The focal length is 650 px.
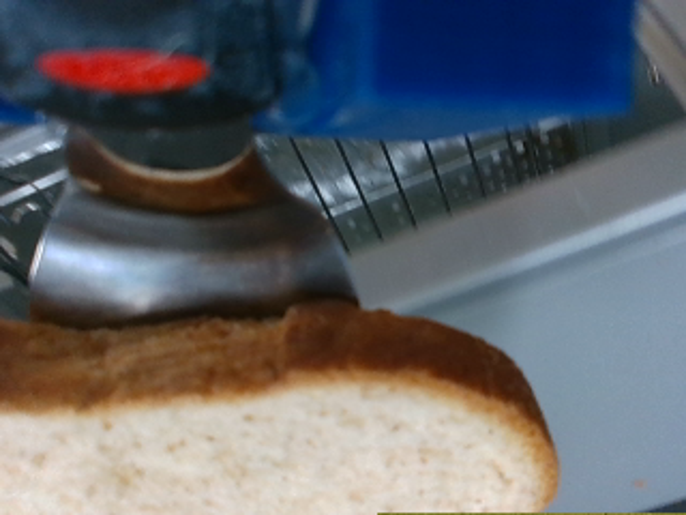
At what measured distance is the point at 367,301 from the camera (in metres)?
0.198

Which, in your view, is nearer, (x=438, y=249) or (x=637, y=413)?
(x=438, y=249)

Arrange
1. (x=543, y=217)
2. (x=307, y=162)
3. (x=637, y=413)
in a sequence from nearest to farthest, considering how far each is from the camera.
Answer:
(x=543, y=217)
(x=637, y=413)
(x=307, y=162)

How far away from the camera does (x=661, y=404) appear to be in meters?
0.250

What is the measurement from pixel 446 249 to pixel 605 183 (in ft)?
0.163

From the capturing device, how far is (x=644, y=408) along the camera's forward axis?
25.1 cm

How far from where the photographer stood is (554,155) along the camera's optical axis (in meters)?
0.353

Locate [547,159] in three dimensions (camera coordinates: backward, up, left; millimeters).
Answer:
(-355, 51, -105)

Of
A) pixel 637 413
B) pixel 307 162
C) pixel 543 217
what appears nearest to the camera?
pixel 543 217

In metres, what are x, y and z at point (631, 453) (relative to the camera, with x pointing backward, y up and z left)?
(-0.272, -0.082, -0.115)

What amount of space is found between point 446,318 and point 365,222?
0.169 meters

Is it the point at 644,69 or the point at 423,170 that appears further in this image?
the point at 423,170

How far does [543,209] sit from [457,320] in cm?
4.2

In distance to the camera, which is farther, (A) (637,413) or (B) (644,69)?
(A) (637,413)

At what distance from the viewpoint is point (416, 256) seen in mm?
195

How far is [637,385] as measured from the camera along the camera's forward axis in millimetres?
240

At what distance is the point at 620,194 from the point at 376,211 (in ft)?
0.598

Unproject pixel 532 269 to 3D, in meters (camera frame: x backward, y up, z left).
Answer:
(-0.194, -0.004, -0.053)

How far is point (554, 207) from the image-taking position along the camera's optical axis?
194 millimetres

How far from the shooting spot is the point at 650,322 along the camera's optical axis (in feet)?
0.712

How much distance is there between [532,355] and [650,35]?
0.109 m

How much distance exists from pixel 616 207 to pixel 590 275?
0.022m

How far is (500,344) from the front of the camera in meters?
0.213
